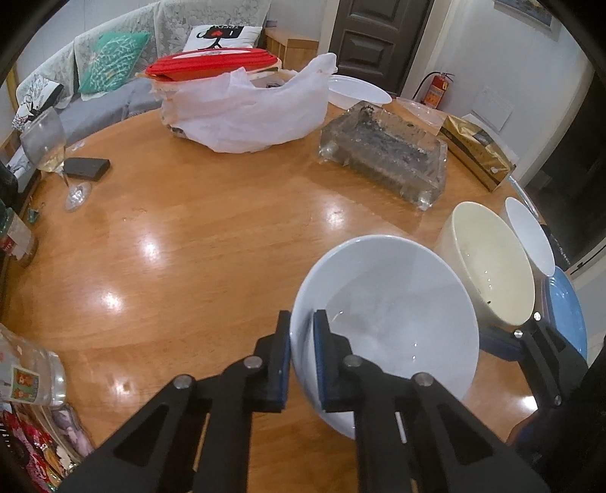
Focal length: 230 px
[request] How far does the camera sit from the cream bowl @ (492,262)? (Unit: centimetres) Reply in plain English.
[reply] Approximately 18.4 cm.
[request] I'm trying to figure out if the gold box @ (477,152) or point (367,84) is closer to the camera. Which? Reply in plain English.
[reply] That's the gold box @ (477,152).
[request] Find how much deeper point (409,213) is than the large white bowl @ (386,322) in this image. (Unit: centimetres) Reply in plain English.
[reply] By about 8.1 cm.
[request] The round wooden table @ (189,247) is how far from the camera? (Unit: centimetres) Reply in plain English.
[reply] It's roughly 18.5 cm from the lens.
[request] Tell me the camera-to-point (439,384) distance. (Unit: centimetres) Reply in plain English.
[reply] I'd say 6.2 cm.
